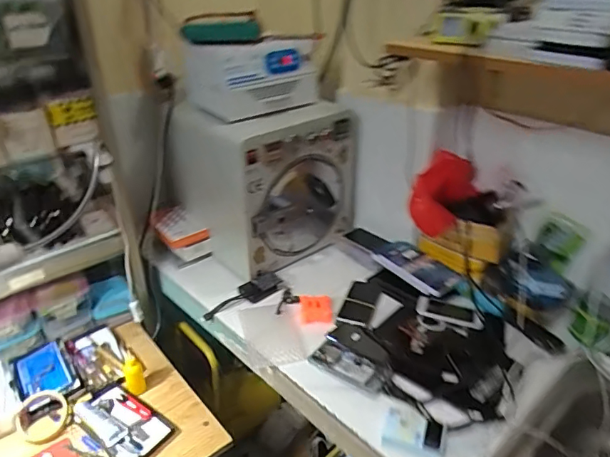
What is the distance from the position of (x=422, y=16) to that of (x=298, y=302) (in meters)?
0.65

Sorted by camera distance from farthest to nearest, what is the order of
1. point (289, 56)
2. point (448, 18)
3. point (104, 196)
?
1. point (104, 196)
2. point (289, 56)
3. point (448, 18)

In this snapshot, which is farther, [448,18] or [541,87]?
[541,87]

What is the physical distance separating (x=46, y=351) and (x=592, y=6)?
112.8 centimetres

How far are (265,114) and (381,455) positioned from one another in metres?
0.72

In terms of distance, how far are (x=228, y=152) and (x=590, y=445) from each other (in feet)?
3.04

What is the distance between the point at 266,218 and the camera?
1069 millimetres

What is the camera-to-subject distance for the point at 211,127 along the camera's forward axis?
1.05m

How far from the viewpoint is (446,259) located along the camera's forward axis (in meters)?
1.11

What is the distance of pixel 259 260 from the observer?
1.14 metres

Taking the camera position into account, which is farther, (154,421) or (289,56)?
(289,56)

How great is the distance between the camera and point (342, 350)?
951 millimetres

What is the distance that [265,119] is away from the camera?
1076 mm

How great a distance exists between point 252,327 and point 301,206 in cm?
31.3

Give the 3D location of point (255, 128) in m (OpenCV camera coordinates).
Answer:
(-0.112, -0.226, 1.078)

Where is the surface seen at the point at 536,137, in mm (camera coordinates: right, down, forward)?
(488, -191, 1005)

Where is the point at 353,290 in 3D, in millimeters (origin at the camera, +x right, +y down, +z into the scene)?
(113, 144, 1104)

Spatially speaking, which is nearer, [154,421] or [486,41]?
[486,41]

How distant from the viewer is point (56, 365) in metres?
0.99

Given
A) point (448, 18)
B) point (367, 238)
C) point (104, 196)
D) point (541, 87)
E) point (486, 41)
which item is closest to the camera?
point (486, 41)

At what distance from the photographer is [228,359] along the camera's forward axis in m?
1.41

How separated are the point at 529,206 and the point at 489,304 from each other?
0.22 metres

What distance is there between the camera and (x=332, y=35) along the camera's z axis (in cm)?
111.1
